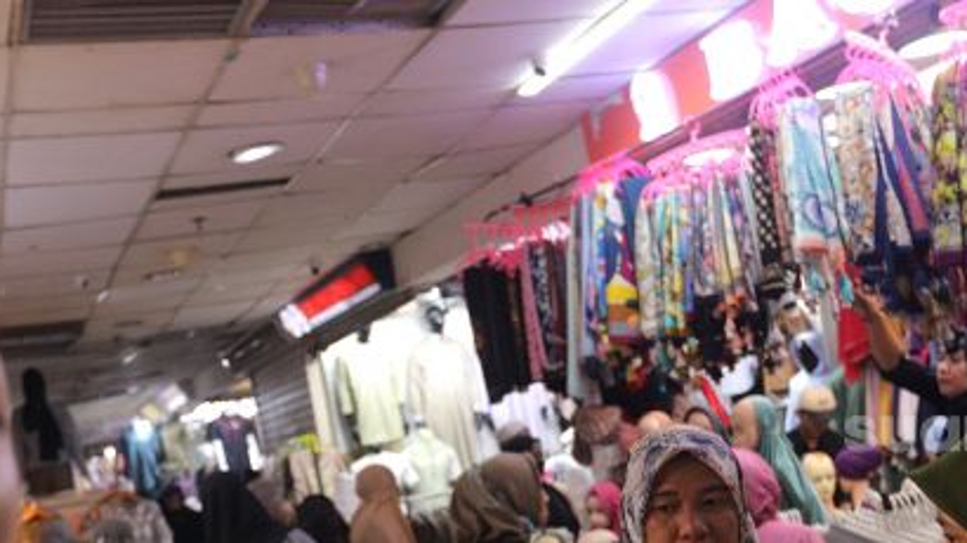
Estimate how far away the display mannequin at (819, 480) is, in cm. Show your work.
Edges: (813, 451), (834, 509)
True span ≈ 27.3 cm
Apparent span = √((834 − 813)² + (509 − 451)²) = 62 px
Focal length ≈ 1250 px
Distance from the camera = focal length × true span / apparent span = 1250 × 27.3 / 62 = 550.4 cm
